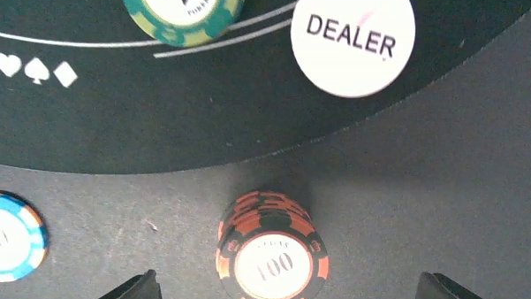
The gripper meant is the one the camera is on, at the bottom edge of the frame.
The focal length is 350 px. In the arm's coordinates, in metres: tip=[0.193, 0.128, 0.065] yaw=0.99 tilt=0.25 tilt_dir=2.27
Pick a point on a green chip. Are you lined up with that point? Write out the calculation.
Green chip: pixel (185, 2)
Where the gripper would land: (283, 250)
Offset right in the image ≈ -0.032 m
Offset up in the image ≈ 0.085 m
Image right, in the arm's axes = (cos(yaw), sin(yaw)) = (cos(0.99), sin(0.99)) = (0.549, 0.836)
Image up, in the arm's axes = (-sin(yaw), cos(yaw)) = (-0.836, 0.549)
Move = offset right × image right + offset up × image up = -0.032 × (0.549, 0.836) + 0.085 × (-0.836, 0.549) = (-0.089, 0.020) m
Target = tip + move = (0.193, 0.128) + (-0.089, 0.020) = (0.104, 0.148) m
Length of the move = √((-0.089)² + 0.020²) = 0.091 m
Lined up (within 0.02 m)? 0.091 ≥ 0.02, so no
